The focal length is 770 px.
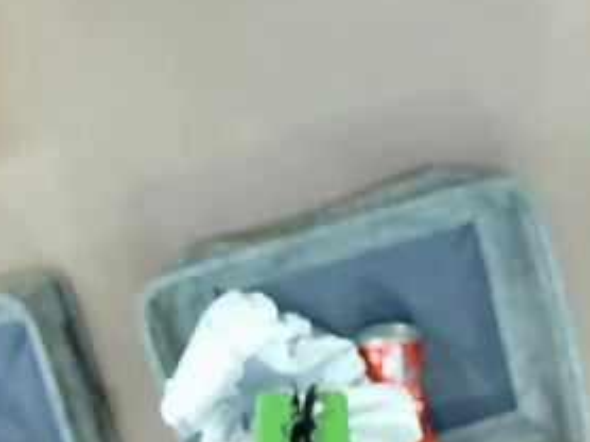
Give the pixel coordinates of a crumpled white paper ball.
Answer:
(243,366)

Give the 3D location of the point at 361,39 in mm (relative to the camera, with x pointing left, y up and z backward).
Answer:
(-51, 136, -573)

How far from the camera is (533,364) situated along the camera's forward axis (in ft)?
1.876

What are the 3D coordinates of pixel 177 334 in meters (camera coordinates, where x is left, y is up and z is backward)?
(0.089, -0.086, -0.581)

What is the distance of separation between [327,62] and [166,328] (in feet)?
0.758

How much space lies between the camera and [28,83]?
605 mm

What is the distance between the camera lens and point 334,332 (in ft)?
1.927

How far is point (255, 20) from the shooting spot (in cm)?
58.0

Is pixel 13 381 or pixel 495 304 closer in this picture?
pixel 495 304

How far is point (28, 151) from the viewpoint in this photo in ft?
2.005

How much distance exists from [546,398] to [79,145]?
0.417 m

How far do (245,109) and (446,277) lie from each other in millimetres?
198

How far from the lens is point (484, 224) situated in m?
0.566

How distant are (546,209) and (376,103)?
0.151 meters

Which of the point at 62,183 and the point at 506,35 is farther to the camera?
the point at 62,183

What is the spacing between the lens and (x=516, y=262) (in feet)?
1.839

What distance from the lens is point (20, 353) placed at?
624 millimetres
